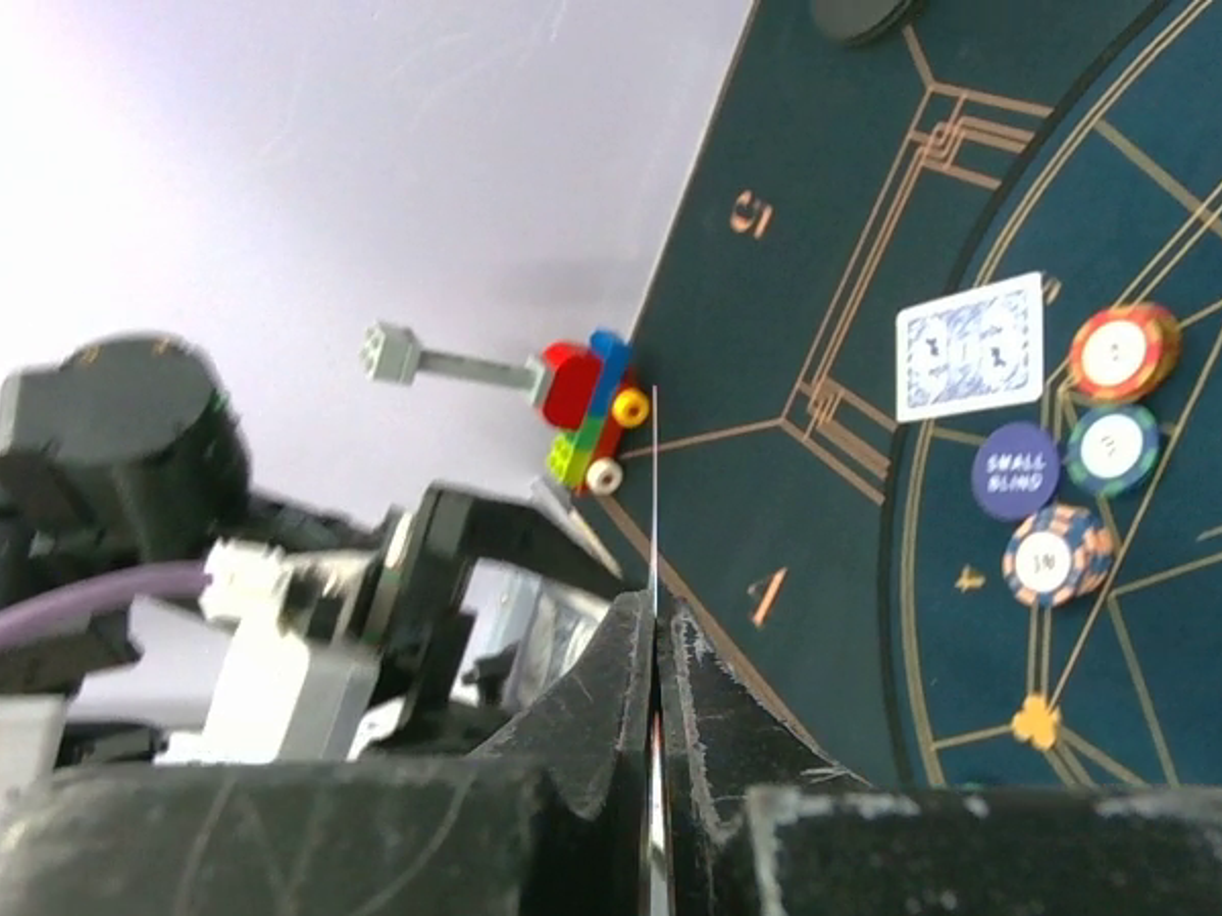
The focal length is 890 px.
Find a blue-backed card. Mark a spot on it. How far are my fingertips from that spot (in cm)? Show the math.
Where the fingertips would meet: pixel (653, 659), depth ≈ 14.8 cm
Blue-backed card: pixel (970, 337), depth ≈ 46.6 cm
Ahead = object depth - fingertip depth = 46.6 - 14.8 = 31.8 cm
Right of the fingertips ≈ 16.2 cm
Down from the fingertips ≈ -11.3 cm
Distance = √(ahead² + right² + down²) = √(31.8² + 16.2² + (-11.3)²) = 37.4 cm
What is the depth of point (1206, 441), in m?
0.365
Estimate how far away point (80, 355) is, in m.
0.300
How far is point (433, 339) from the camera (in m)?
0.737
